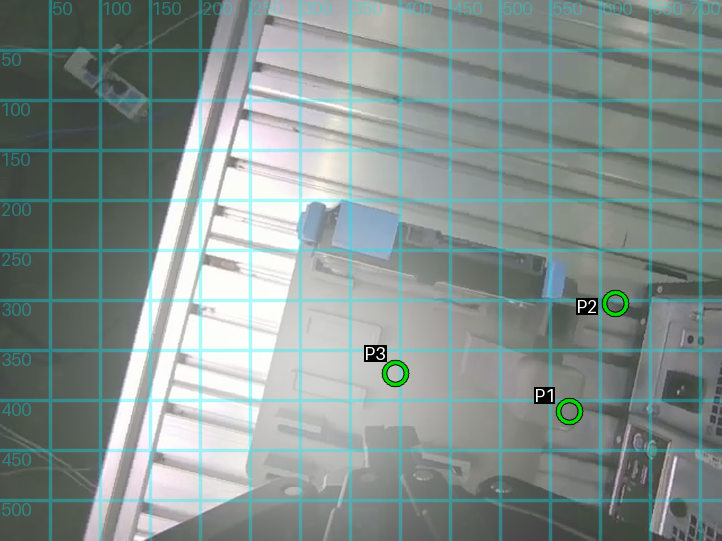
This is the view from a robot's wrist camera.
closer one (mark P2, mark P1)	Mark P1
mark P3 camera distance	342 millimetres
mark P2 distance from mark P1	189 millimetres
